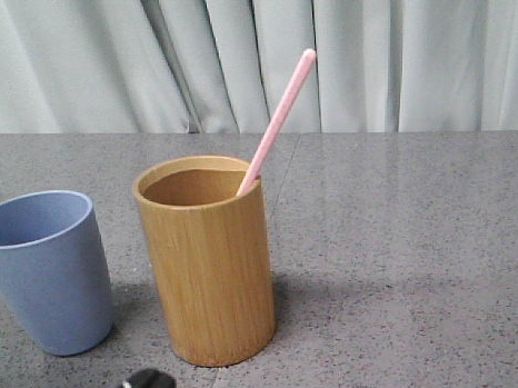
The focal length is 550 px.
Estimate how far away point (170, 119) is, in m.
0.790
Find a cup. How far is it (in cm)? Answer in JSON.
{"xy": [43, 260], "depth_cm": 35.6}
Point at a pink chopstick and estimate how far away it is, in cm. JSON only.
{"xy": [308, 58], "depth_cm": 31.5}
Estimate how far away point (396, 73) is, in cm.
74.3
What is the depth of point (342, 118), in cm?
76.9
